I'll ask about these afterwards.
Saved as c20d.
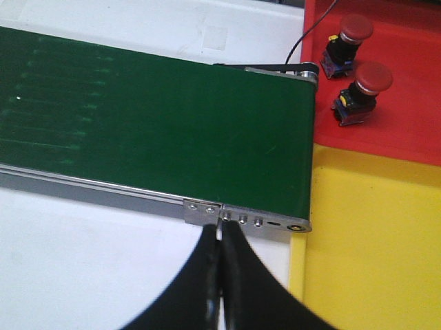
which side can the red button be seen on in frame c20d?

Right

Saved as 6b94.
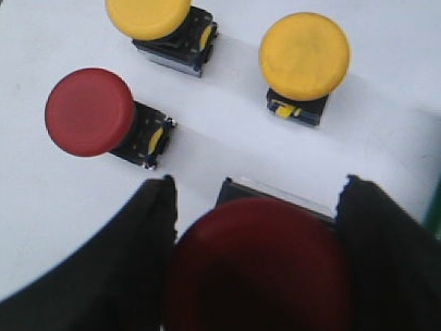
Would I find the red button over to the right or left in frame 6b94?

Left

